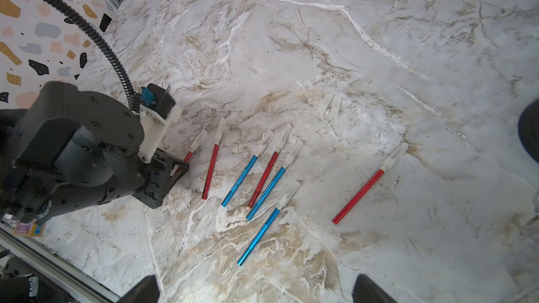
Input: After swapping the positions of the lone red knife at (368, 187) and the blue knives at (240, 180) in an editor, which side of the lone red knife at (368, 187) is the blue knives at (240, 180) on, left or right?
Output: Right.
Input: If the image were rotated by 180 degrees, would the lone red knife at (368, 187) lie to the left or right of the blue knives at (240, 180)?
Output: Left.
